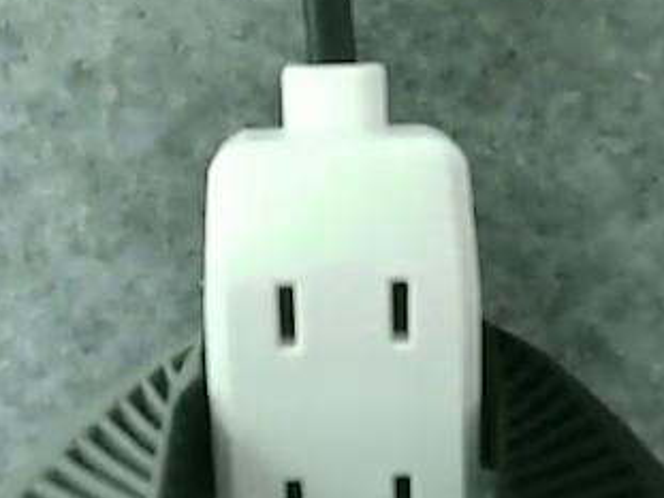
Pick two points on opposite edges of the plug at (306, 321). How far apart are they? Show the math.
Real span ≈ 2.6 cm
Endpoints: (206, 321), (479, 321)
Span in the image = 479 - 206 = 273 px
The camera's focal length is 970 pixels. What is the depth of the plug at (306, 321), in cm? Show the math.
Depth = focal length · real span / span in the image = 970 · 2.6 / 273 = 9.2 cm
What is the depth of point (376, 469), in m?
0.093
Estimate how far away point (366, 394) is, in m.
0.092
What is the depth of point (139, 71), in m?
0.112
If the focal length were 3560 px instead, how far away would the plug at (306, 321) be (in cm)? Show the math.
Depth = focal length · real span / span in the image = 3560 · 2.6 / 273 = 33.9 cm
